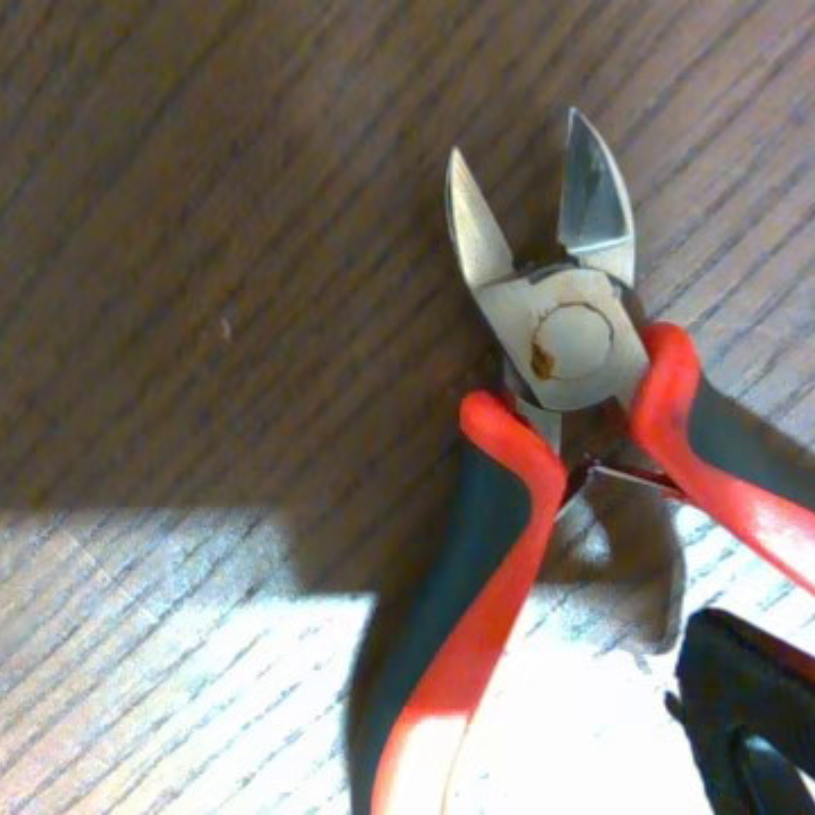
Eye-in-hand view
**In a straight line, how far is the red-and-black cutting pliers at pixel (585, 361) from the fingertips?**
about 2.0in

